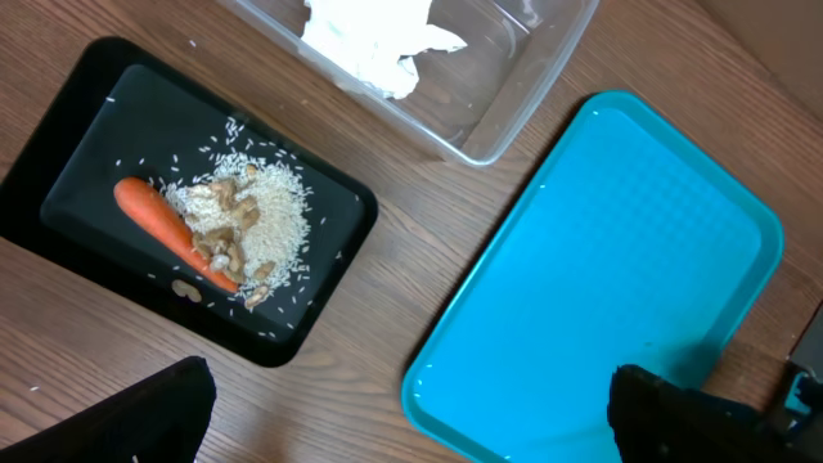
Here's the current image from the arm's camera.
**How deep is the black tray @ (130,115) relative to the fingertips, in the gripper's pointing direction? (in meters) Digits only.**
0.307

**Tell the distance of the fingers tips to the teal tray @ (626,264). (in meters) Digits only.**
0.440

**Before grasping the black tray @ (130,115), does the gripper need to go left?**
Yep

